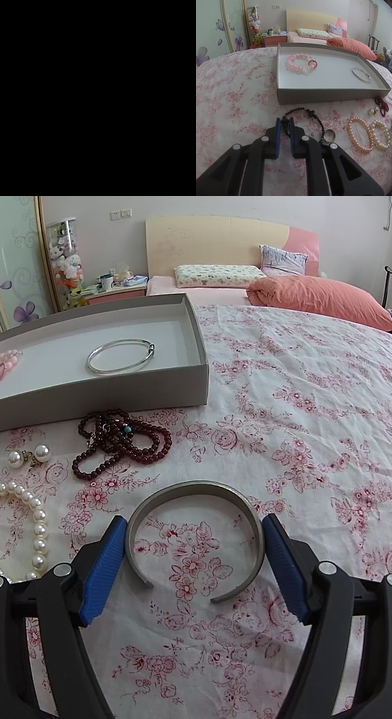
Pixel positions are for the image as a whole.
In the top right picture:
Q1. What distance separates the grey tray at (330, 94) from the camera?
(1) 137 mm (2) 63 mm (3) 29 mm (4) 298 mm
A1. (1)

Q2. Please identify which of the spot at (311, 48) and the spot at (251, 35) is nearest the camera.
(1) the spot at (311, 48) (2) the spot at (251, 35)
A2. (1)

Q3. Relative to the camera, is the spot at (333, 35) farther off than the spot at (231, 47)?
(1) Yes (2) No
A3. (1)

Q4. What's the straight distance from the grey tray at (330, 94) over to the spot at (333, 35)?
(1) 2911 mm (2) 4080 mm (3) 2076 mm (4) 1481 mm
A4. (3)

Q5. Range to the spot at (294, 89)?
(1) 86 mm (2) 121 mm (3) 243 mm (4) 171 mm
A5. (2)

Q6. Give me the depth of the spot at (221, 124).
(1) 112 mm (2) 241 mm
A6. (1)

